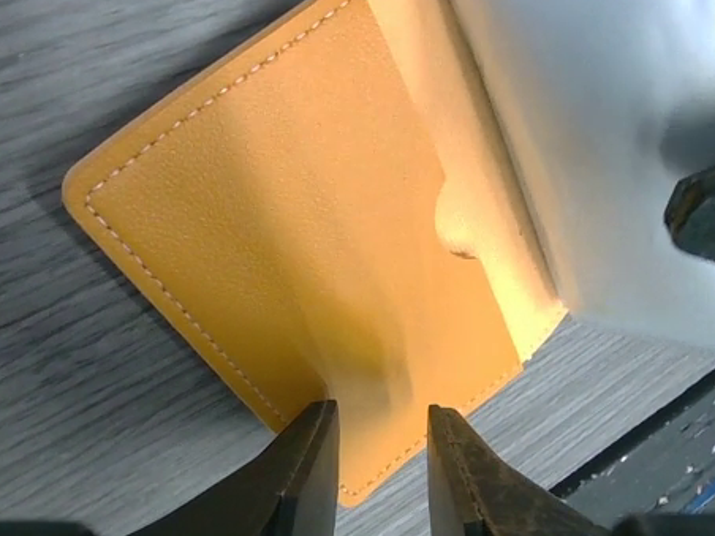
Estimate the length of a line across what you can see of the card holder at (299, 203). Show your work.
Real size ≈ 7.6 cm
Edge pixels: (196, 350), (489, 112)
Size in the image = √((489 − 196)² + (350 − 112)²) = 377 px
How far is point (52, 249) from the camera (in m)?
0.108
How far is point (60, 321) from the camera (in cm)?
11.4
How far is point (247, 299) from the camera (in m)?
0.127
